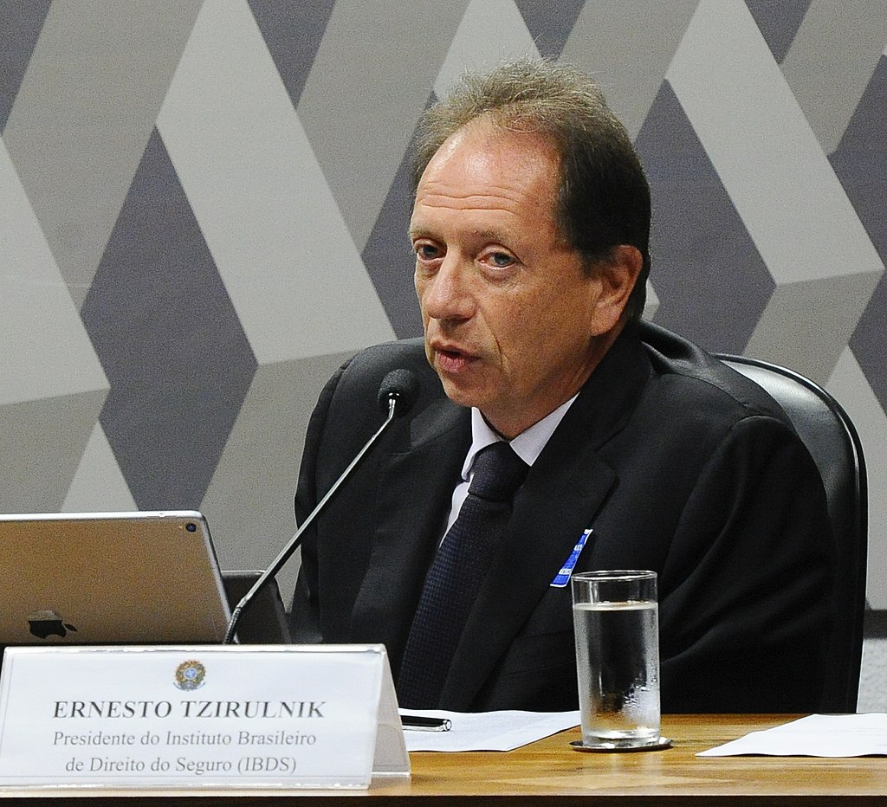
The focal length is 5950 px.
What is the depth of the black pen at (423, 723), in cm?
477.0
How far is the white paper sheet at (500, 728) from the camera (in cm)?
471.0
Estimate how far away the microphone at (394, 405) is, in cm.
511.5
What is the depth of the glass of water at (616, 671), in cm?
458.5
